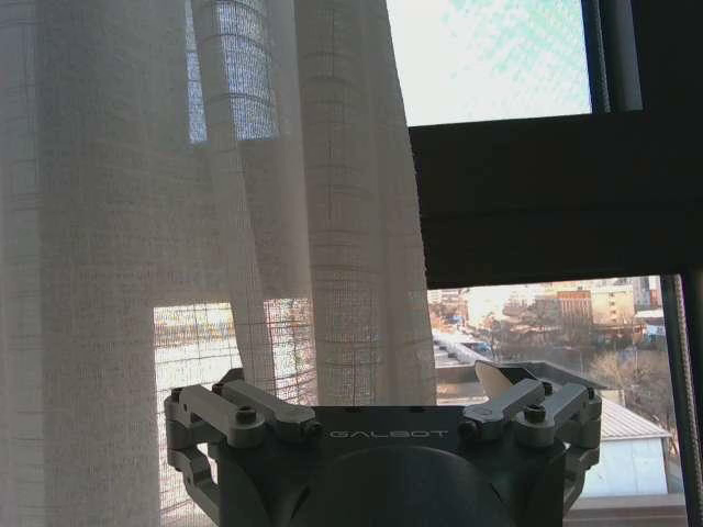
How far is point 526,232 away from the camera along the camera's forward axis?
331mm

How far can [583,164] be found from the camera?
1.078 feet

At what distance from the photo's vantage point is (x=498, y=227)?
331 mm

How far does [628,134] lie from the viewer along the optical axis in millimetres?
329

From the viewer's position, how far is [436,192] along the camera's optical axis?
1.078 ft

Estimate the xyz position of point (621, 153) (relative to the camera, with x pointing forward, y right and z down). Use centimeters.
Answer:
(32.9, 20.4, -8.8)

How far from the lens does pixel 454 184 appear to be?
328mm

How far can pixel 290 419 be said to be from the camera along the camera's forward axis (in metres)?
0.13

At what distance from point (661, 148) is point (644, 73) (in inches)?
2.37

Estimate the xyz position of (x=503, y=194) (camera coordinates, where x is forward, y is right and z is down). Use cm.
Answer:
(32.9, 11.4, -5.6)

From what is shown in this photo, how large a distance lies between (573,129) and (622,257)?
10.5 cm

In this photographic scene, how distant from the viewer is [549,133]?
0.33m

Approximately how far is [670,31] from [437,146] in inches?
7.90

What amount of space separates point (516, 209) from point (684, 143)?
0.14 metres

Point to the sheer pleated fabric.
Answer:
(165,220)
